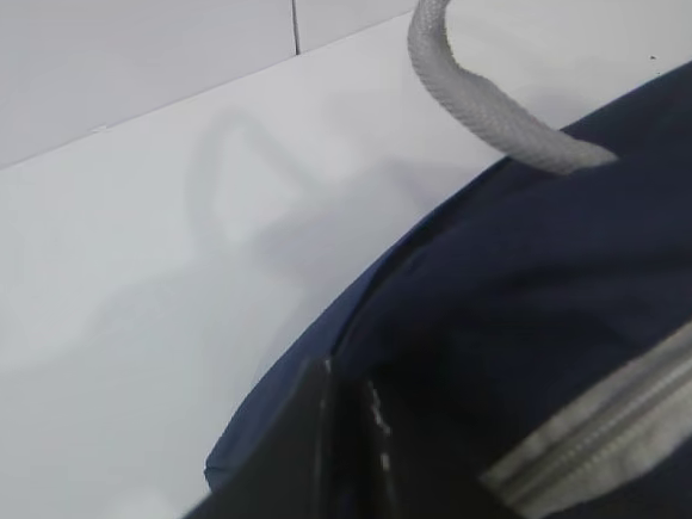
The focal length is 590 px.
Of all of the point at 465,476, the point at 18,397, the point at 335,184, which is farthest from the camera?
the point at 335,184

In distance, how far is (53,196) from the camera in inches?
15.23

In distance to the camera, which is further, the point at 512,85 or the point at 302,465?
the point at 512,85

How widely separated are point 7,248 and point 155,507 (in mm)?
193

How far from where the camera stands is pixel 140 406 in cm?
29.7

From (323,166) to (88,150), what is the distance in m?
0.168

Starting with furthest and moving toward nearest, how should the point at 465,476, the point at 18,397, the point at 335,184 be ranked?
1. the point at 335,184
2. the point at 18,397
3. the point at 465,476

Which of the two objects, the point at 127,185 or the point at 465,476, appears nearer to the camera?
the point at 465,476

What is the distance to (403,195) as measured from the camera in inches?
15.13

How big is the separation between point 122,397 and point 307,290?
0.112 metres

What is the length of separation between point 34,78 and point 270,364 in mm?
256

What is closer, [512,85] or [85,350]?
[85,350]

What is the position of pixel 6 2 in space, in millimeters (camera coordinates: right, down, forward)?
(-204, -154, 349)

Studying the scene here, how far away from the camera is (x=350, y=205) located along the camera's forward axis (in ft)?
1.242

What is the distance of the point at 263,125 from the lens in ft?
1.407

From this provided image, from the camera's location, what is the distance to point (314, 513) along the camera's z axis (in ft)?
0.222

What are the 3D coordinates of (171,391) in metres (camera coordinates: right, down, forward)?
(-0.089, 0.068, 0.301)

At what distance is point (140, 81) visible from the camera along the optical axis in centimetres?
43.3

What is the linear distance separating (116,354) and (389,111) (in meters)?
0.256

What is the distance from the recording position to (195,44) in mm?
437

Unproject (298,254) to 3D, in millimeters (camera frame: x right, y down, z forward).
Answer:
(-29, -3, 354)

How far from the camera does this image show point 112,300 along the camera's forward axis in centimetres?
33.6

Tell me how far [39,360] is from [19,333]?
0.078 ft
